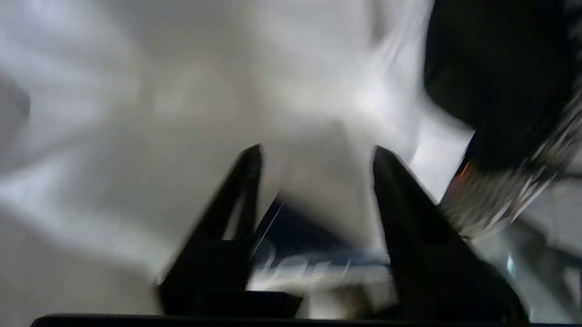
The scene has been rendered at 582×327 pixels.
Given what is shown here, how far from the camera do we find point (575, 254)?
18.83 inches

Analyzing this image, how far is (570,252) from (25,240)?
0.982 m

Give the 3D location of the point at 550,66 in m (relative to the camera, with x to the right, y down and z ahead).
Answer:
(0.214, -0.083, 0.240)

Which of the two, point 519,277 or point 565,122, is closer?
point 565,122

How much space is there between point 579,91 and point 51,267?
869 mm

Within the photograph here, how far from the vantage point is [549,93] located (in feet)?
0.803

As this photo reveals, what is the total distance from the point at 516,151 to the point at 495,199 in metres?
0.048

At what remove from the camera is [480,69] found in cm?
24.5

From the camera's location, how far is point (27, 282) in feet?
2.065

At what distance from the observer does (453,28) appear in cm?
23.2

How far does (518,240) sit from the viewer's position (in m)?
0.431

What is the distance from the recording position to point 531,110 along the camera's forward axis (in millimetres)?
250

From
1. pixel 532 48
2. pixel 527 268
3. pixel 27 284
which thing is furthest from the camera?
pixel 27 284

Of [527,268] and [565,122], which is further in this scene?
[527,268]

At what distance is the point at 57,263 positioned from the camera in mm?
622

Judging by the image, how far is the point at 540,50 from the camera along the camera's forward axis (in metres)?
0.237

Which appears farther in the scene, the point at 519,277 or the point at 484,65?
the point at 519,277

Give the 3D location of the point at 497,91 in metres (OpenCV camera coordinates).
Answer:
(0.179, -0.065, 0.252)

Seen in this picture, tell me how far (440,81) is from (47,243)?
2.437 feet

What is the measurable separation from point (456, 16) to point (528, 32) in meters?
0.060

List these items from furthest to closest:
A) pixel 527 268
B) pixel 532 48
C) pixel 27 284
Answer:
pixel 27 284 > pixel 527 268 > pixel 532 48

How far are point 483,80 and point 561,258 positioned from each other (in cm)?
41.2

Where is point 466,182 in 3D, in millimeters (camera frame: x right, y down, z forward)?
(187, 15, 310)
